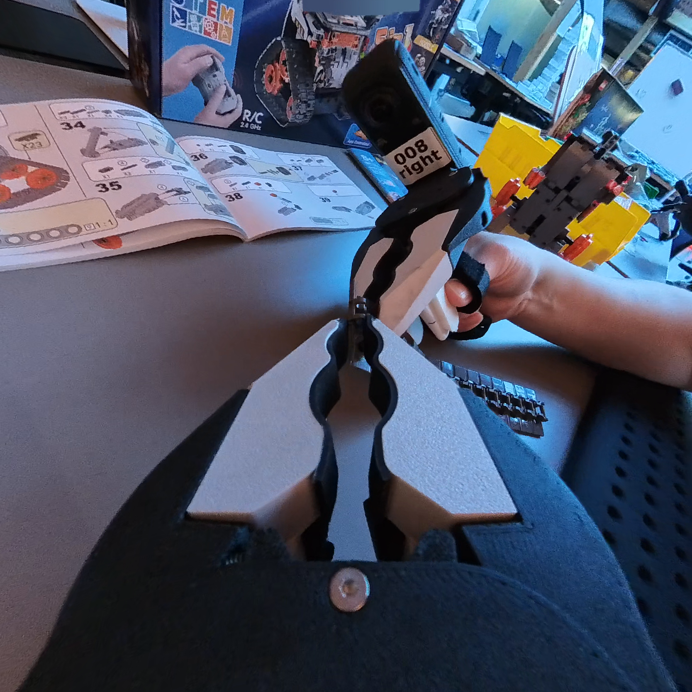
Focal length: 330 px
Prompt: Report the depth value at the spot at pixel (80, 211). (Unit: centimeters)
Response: About 19.4 centimeters.

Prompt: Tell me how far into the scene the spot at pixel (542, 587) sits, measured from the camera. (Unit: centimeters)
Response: Looks like 5.1 centimeters.

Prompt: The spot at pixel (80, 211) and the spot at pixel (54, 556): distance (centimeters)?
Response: Approximately 17.3 centimeters.

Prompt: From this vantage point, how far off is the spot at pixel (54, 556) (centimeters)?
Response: 11.2 centimeters or so.

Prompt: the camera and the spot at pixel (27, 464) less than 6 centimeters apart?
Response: No

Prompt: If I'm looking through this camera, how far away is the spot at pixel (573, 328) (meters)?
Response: Looks like 0.298 meters.

